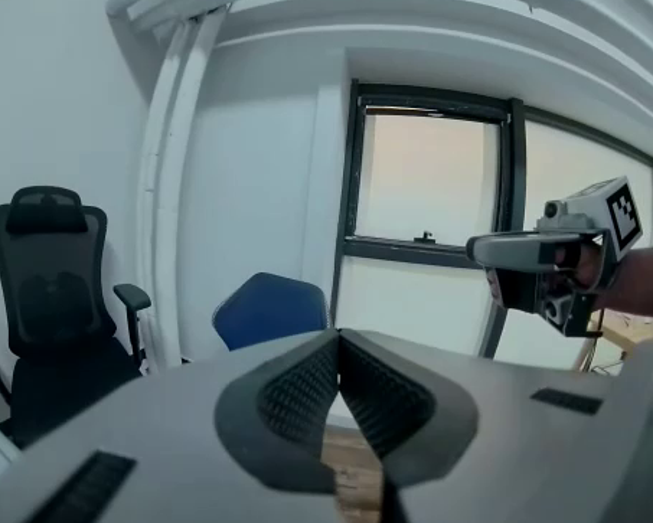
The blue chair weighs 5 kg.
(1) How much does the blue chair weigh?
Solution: The blue chair weighs 5 kg.
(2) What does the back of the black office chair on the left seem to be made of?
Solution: Black mesh fabric
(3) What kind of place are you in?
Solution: You are in an indoor room with pale walls, much like an office.
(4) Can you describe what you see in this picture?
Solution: Beyond your dark gripper fingers is a pale-walled room with a black office chair, a blue chair, white pipes and a dark-framed window, while on the right a hand holds a device bearing a black-and-white square marker.
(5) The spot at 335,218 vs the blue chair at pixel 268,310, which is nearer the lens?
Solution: The blue chair at pixel 268,310.
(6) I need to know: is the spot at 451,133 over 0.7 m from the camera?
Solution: Yes.
